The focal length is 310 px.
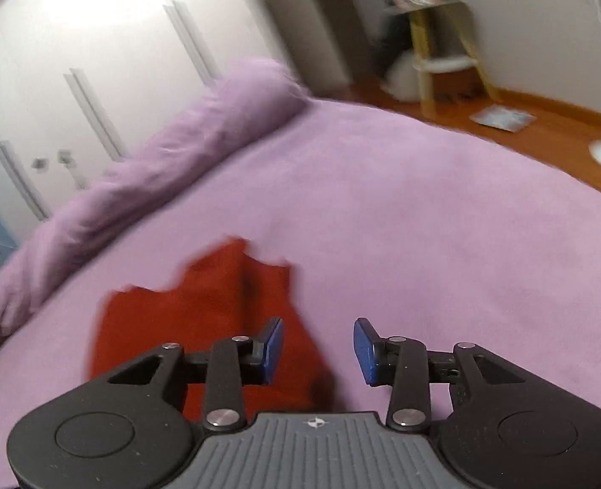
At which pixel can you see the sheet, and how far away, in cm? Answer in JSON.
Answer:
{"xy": [439, 239], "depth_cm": 25.5}

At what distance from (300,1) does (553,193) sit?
3.922 metres

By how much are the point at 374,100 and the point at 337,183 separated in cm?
230.6

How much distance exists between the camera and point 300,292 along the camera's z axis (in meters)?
0.290

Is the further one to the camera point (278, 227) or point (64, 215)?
point (64, 215)

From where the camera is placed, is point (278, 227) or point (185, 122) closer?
point (278, 227)

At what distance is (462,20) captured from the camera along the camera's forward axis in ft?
4.629

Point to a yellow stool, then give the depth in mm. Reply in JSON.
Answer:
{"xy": [422, 45], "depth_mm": 1517}

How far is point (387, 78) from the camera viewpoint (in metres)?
2.026

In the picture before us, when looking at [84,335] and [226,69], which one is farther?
[226,69]

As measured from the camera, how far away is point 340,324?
0.240 m

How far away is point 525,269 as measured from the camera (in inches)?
7.24

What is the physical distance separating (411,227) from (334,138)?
310 millimetres

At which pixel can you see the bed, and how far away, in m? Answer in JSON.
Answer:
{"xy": [165, 163], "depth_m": 0.747}

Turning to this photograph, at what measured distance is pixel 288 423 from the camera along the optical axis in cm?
5.5

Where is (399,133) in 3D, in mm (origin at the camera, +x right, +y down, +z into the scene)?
(153, -175, 455)

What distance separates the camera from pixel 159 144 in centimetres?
79.1

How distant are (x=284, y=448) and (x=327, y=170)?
0.433 meters

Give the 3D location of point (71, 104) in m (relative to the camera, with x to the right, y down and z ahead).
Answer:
(-1.556, -0.942, 1.549)

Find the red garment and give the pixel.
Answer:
(203, 315)

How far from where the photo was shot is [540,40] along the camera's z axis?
3.289 ft
